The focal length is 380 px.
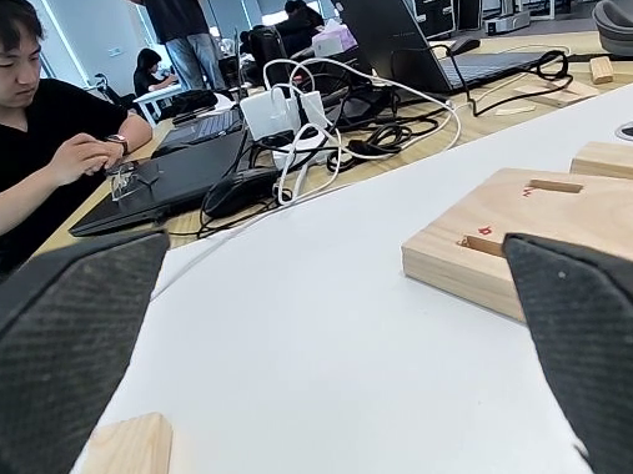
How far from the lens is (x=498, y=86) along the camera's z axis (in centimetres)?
65.2

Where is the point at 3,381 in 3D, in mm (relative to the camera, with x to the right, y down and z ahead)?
(-41, 19, 52)

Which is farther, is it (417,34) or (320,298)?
(417,34)

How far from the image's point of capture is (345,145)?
625 millimetres

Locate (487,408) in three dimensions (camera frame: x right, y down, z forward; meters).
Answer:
(0.080, 0.080, 0.175)

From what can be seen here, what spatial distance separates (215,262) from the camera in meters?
0.38

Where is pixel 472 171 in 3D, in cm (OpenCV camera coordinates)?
(16.3, -6.9, 38.6)

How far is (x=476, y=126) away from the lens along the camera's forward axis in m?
0.52

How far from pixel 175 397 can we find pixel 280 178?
1.095 ft

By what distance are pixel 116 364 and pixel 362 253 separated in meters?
0.25

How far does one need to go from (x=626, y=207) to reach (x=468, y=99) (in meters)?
0.47

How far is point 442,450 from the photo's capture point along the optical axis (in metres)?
0.17

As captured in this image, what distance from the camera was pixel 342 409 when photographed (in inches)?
7.82

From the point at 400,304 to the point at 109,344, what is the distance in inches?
8.02

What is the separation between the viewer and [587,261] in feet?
0.20

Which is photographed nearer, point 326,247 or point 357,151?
point 326,247

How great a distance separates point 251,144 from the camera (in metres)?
0.71

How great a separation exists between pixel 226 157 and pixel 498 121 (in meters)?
0.44

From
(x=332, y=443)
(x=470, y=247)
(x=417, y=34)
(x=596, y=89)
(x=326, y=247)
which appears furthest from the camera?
(x=417, y=34)

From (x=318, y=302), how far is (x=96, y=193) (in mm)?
699

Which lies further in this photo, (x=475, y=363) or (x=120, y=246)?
(x=475, y=363)

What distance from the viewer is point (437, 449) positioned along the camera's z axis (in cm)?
16.7

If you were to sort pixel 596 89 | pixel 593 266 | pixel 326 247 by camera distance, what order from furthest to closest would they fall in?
1. pixel 596 89
2. pixel 326 247
3. pixel 593 266
